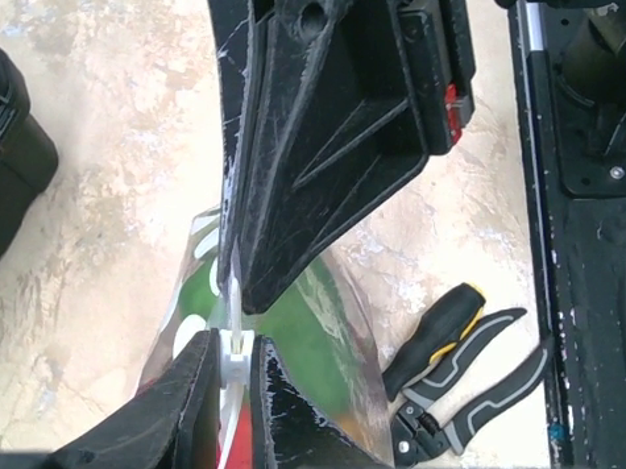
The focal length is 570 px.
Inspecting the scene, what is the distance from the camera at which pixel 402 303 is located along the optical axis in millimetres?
420

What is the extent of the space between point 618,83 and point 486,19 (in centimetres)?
12.9

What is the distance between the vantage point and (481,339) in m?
0.401

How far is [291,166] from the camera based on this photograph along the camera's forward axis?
16.3 cm

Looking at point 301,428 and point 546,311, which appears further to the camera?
point 546,311

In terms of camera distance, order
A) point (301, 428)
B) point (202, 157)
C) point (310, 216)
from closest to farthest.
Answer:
point (301, 428), point (310, 216), point (202, 157)

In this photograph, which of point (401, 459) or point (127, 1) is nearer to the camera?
point (401, 459)

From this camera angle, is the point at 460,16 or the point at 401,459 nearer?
the point at 460,16

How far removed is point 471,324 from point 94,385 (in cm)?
27.4

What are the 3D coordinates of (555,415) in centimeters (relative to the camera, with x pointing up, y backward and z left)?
(-12.2, -39.1, -16.2)

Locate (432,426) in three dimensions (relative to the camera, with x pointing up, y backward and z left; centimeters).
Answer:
(-12.9, -38.4, -8.0)

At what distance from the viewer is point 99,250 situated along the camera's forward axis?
440 millimetres

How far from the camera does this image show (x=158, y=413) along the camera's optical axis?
0.292 feet

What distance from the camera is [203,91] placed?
48.7cm

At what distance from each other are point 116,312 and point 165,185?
11.0 centimetres

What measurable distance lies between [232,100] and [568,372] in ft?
1.089

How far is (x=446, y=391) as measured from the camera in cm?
39.0

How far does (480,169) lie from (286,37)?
33.0cm

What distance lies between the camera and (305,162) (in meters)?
0.167

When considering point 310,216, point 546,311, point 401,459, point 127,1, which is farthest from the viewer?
point 127,1

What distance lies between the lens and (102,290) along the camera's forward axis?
1.409 feet

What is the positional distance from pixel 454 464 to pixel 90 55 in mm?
449

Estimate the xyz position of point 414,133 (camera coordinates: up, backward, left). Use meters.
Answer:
(0.032, -0.187, -0.032)
